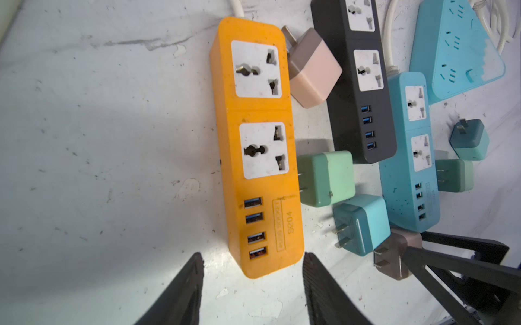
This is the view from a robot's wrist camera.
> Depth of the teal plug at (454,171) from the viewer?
approx. 24.0 cm
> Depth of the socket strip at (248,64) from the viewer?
approx. 12.0 cm
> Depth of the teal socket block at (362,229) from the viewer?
approx. 16.3 cm
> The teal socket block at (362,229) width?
approx. 5.3 cm
